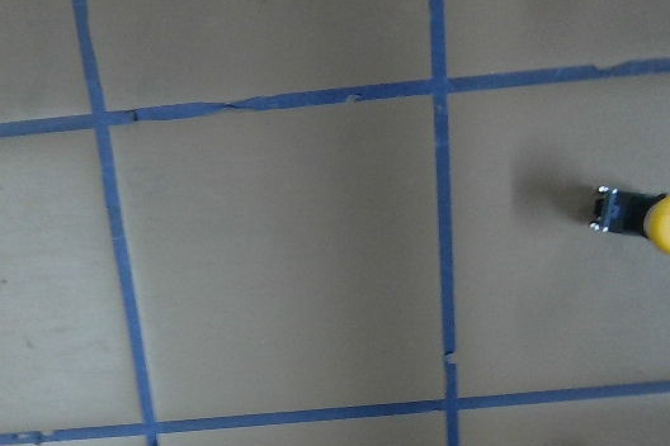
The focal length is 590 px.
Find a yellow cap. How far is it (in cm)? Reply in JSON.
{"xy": [661, 223], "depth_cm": 35.6}
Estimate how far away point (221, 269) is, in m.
0.44
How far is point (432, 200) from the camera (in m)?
0.43
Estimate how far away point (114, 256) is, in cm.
44.3
